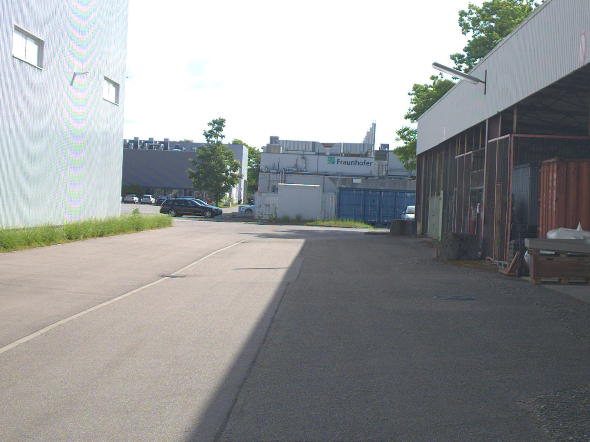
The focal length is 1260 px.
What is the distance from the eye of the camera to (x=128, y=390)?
10.1 metres

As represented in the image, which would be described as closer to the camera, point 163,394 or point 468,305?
point 163,394

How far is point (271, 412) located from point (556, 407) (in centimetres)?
221

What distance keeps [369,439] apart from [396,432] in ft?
1.15

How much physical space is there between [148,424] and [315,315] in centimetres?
814

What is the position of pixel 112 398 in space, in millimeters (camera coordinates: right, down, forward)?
(-1409, 1361, 9745)

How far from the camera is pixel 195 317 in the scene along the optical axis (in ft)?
53.6

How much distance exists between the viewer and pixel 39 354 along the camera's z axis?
12286mm

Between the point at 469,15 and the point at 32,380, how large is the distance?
63.4 m

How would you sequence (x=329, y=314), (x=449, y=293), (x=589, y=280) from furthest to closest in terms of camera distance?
(x=589, y=280), (x=449, y=293), (x=329, y=314)

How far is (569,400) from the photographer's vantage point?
1002 cm

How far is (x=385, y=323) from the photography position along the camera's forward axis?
15.9 metres

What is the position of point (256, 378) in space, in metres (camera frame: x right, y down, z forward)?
(-0.33, 1.34, 10.84)

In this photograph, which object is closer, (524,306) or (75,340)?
(75,340)

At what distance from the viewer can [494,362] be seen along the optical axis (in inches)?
484

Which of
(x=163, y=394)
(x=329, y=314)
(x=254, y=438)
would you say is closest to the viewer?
(x=254, y=438)

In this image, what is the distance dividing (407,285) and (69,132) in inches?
1028

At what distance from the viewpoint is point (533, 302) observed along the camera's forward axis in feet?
64.8

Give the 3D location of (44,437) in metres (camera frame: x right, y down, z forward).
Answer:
(-1.63, 1.41, 8.25)

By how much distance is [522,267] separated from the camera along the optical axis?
26940mm

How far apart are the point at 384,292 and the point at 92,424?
12.7 metres

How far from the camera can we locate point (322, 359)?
39.9 feet

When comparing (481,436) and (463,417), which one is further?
(463,417)
